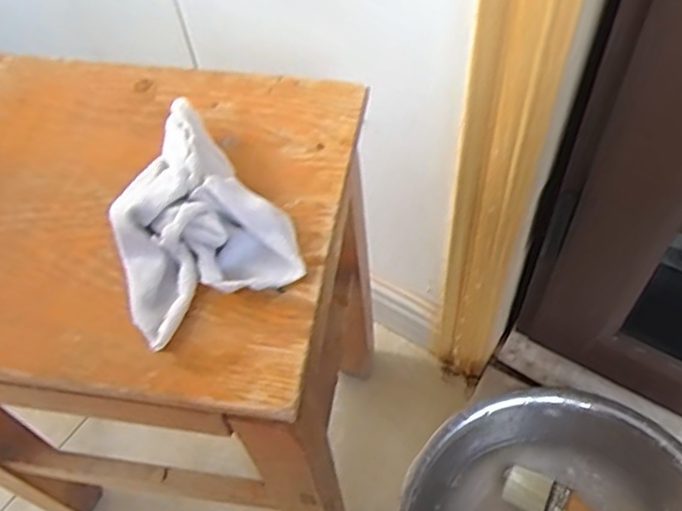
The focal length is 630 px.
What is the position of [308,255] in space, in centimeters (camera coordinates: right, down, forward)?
(-1.8, 0.0, 35.9)

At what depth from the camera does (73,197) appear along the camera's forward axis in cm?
39.6

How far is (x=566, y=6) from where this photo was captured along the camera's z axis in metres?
0.36

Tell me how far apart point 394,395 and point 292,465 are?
16.40 inches

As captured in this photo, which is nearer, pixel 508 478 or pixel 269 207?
pixel 269 207

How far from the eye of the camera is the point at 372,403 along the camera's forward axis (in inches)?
31.89

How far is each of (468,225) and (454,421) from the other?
230 millimetres

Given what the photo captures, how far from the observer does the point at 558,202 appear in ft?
1.81

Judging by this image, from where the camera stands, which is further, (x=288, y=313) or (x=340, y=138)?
(x=340, y=138)

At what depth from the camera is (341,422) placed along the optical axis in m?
0.79

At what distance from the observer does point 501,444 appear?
0.70 metres

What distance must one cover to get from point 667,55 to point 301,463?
0.34m

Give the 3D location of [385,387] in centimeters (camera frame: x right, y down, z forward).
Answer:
(5.7, 17.0, 81.3)

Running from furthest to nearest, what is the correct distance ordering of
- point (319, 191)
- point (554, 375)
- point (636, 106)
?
point (554, 375), point (636, 106), point (319, 191)

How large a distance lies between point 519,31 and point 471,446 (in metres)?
0.46

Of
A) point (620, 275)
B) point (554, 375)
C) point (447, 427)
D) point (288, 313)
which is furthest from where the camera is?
point (554, 375)

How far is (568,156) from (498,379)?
1.106 ft

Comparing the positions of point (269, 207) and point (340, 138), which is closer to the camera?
point (269, 207)

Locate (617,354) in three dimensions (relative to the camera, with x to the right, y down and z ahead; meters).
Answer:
(0.296, 0.106, 0.669)

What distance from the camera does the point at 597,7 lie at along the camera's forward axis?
0.42 meters

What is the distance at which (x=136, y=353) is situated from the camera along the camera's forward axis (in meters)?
0.33

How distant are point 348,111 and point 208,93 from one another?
0.10 meters

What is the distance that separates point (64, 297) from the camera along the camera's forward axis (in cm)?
35.7
